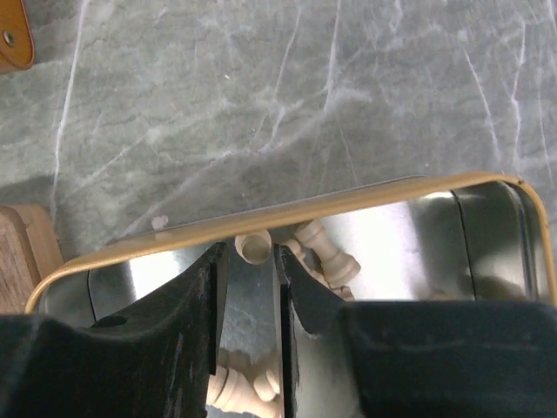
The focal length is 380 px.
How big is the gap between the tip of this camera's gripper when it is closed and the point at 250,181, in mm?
44

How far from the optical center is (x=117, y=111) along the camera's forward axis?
0.563ft

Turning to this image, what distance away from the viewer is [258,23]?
0.176m

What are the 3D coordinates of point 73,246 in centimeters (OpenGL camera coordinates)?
(-9.6, -1.8, -17.3)

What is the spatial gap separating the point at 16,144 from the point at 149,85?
0.218 feet

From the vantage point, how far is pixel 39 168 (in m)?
0.170

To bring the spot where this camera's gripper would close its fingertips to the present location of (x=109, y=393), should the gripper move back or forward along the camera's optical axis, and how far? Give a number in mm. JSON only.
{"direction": "back", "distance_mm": 100}

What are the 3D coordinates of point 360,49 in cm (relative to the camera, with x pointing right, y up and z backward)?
(3.9, 7.6, -18.1)

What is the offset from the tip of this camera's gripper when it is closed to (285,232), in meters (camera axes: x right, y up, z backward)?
(0.014, 0.007, -0.024)

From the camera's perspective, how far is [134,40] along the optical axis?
0.170 meters

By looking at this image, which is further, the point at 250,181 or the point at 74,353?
the point at 250,181

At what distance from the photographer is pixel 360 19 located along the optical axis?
18.0 centimetres

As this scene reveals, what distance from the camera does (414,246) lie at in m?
0.187

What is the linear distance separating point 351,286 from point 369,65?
107 mm

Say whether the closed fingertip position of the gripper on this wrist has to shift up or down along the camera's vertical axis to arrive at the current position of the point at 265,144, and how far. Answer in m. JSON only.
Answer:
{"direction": "up", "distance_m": 0.049}

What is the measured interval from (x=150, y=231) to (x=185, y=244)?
63mm

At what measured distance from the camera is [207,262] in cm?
12.4

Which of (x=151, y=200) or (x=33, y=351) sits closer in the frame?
(x=33, y=351)

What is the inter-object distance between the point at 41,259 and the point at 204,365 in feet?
0.318

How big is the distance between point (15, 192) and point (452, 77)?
8.50 inches

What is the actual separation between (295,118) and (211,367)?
0.116 metres

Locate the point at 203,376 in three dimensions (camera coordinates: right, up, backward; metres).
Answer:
(-0.020, -0.045, -0.102)

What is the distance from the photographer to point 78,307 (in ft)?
0.539

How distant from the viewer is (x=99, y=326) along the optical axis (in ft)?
0.239

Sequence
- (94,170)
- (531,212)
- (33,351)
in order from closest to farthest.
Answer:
(33,351)
(531,212)
(94,170)

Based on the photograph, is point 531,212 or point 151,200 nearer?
point 531,212

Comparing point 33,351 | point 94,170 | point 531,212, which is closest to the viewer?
point 33,351
